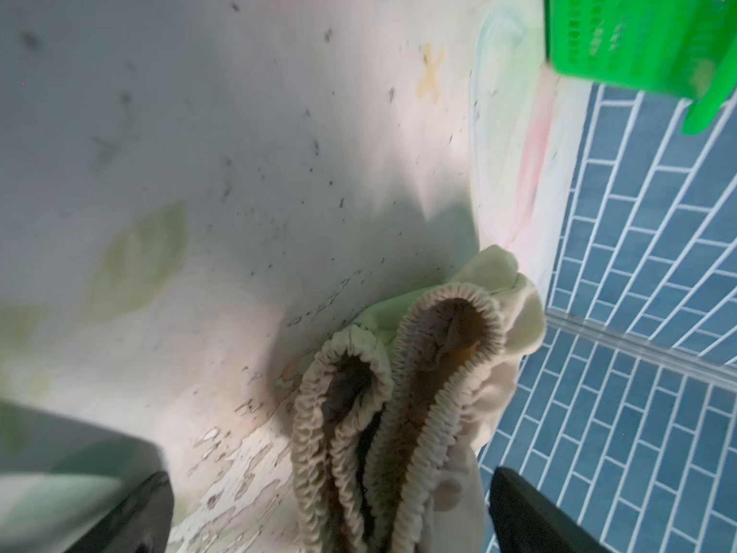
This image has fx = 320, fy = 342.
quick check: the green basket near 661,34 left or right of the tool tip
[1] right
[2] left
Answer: 1
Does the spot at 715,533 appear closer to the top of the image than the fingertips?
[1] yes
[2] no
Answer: 2
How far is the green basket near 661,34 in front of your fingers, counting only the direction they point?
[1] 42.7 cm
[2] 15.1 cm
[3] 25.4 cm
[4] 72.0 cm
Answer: 2
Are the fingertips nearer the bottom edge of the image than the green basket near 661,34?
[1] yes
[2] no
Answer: 1
